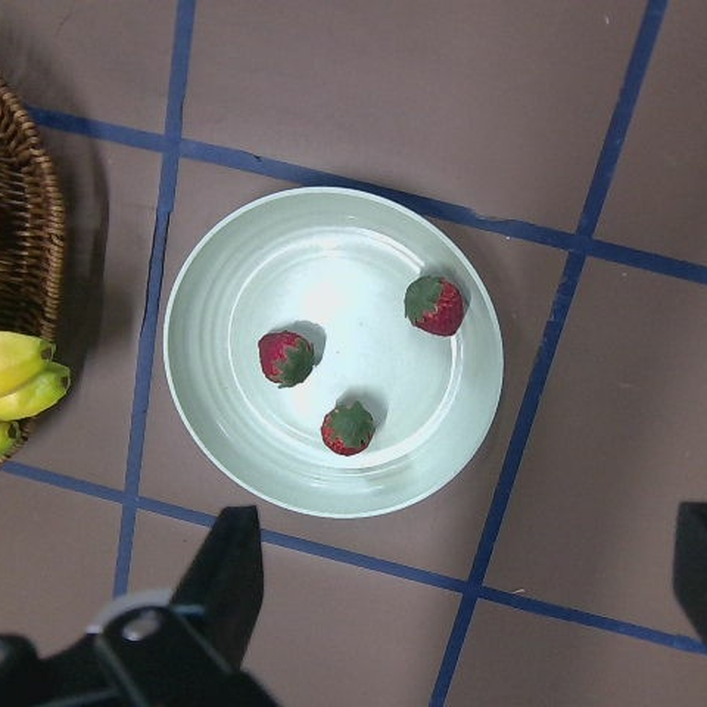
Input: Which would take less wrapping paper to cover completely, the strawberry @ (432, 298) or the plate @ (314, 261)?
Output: the strawberry
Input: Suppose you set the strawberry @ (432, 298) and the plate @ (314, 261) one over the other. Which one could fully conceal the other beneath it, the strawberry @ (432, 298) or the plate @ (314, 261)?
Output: the plate
